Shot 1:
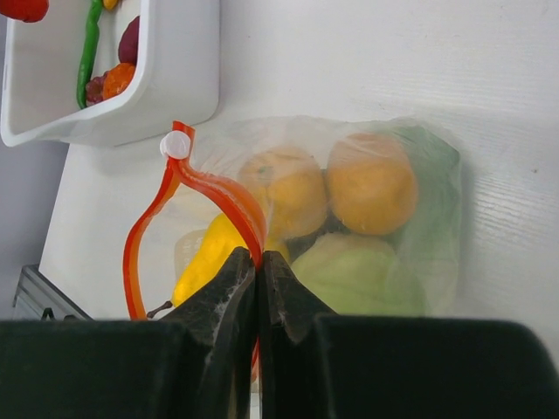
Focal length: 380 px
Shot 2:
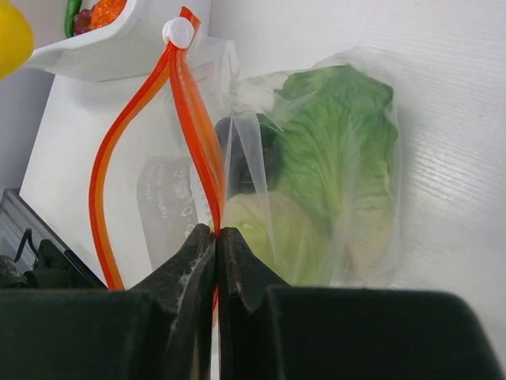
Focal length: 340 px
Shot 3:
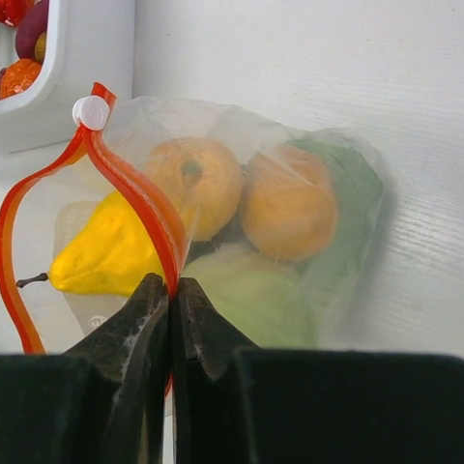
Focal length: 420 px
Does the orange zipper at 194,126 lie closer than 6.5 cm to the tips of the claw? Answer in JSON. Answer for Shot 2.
{"estimate": true}
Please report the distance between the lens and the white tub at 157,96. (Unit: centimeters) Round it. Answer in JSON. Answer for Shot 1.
{"estimate_cm": 40}
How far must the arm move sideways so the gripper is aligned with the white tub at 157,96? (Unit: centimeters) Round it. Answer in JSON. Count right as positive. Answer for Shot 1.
{"right_cm": -11}
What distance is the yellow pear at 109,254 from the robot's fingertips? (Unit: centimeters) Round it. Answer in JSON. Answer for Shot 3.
{"estimate_cm": 11}
